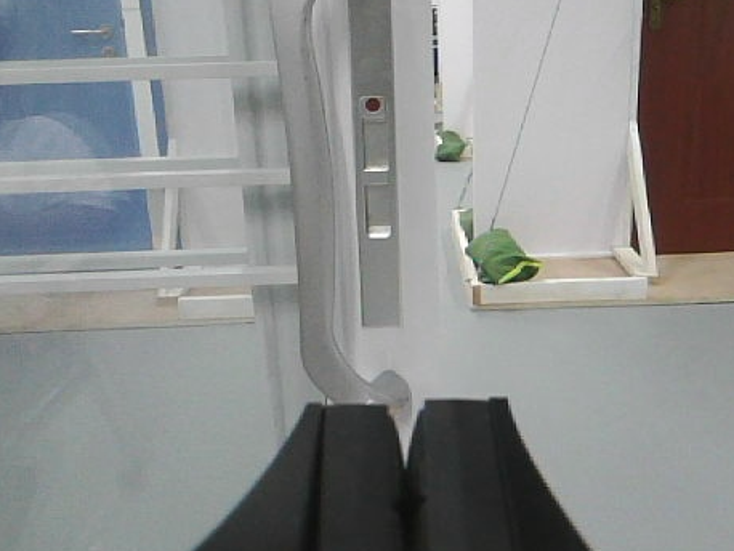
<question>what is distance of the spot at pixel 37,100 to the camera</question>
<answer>53 cm.</answer>
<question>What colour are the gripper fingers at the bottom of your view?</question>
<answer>Black</answer>
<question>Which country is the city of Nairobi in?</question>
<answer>Kenya</answer>
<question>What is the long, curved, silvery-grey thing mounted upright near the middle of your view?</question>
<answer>A door handle</answer>
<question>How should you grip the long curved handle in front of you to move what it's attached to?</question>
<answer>Close your fingers firmly around its middle section and pull smoothly and slowly.</answer>
